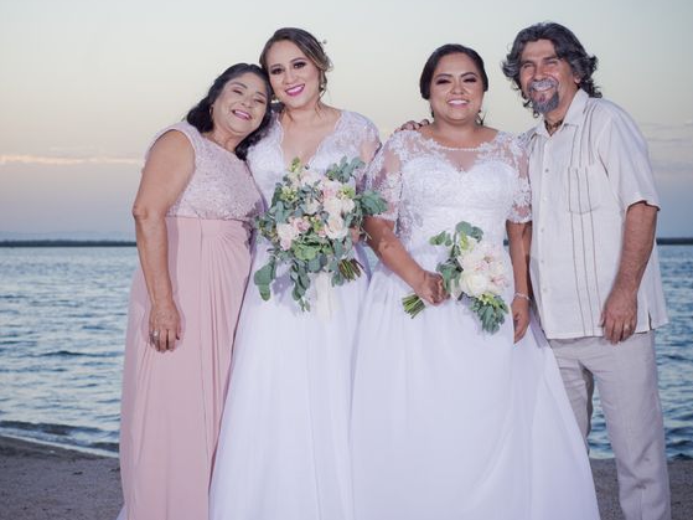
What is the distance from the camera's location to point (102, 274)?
179 ft

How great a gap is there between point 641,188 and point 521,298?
88 centimetres

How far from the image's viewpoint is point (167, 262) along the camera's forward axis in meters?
4.75

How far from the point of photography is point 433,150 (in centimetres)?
477

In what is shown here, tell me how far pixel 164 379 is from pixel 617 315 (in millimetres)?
2483

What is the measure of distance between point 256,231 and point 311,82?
959 millimetres

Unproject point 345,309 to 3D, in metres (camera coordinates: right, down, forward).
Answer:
(-0.01, 0.28, 4.86)

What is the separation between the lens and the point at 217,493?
4.67 metres

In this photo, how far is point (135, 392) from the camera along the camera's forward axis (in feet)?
15.6

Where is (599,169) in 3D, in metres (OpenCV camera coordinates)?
(1.37, -0.49, 4.65)

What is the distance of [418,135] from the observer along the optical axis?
4.87 metres

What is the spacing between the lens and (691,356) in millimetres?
19588

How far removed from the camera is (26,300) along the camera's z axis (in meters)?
33.8

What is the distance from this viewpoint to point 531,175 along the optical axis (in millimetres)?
4865

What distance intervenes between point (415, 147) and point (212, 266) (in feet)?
4.36

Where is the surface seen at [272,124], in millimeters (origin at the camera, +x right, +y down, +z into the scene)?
(-462, -840, 5310)

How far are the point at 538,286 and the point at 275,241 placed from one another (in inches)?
59.2

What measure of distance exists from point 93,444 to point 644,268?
27.2 feet
